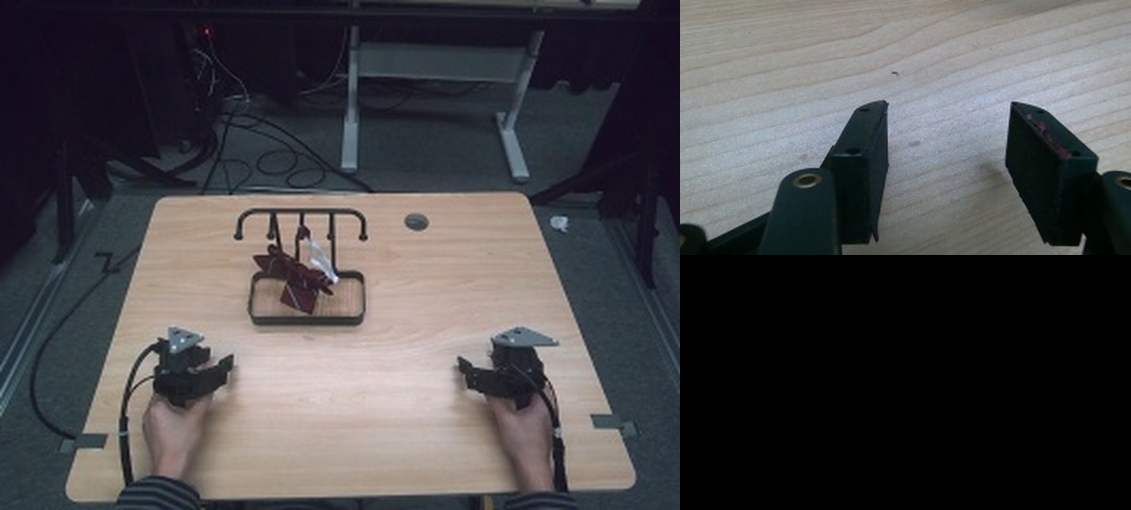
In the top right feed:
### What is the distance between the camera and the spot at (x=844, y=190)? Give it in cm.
Its depth is about 7.3 centimetres.

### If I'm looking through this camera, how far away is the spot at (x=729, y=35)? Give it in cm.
13.0 centimetres or so.

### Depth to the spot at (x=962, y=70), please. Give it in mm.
The depth is 130 millimetres.

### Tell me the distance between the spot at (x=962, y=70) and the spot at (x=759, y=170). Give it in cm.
My estimate is 8.4 centimetres.

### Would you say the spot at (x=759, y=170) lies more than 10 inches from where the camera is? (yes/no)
no

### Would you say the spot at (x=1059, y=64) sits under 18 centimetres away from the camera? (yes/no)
yes

